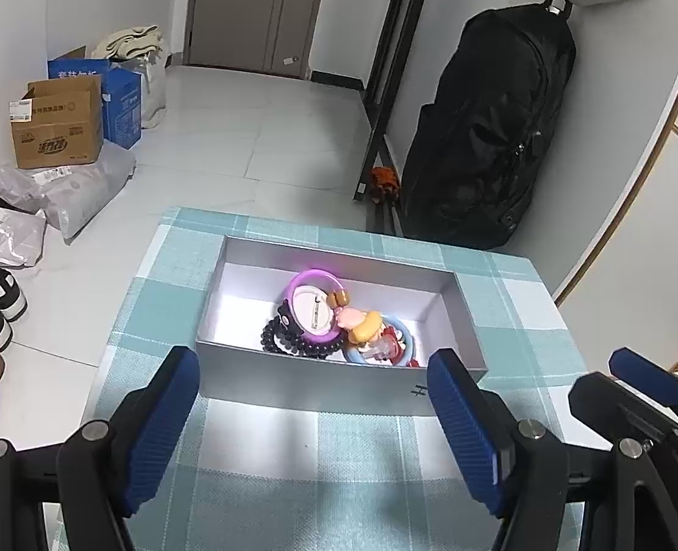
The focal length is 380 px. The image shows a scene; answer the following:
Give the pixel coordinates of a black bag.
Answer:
(488, 125)

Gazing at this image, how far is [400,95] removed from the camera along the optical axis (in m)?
1.31

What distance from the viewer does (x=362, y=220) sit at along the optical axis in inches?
46.71

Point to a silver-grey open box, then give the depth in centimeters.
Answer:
(245,365), 20.1 centimeters

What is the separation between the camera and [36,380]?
54.1 centimetres

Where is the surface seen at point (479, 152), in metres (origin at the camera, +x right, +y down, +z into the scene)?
(0.209, -0.177, 0.503)

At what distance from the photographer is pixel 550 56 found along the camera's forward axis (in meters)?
0.40

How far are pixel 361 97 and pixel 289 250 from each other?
2.25m

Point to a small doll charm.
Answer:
(360, 324)

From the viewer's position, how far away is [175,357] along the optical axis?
0.10 m

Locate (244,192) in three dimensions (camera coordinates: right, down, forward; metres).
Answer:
(-0.301, -0.263, 1.150)

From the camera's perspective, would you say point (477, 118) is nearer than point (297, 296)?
No

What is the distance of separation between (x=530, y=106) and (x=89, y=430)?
21.59 inches

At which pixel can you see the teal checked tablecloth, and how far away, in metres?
(325, 504), 0.196 metres

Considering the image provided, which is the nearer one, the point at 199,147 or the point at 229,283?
the point at 229,283

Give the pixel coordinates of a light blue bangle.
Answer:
[413,340]

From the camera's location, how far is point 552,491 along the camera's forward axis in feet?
0.18

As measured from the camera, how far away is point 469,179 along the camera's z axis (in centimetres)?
54.0

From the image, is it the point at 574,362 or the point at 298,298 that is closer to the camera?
the point at 298,298

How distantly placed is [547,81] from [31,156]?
1.20 meters

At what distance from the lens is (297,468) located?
210 mm

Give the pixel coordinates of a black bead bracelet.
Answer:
(279, 340)

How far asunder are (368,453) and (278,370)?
0.09 metres
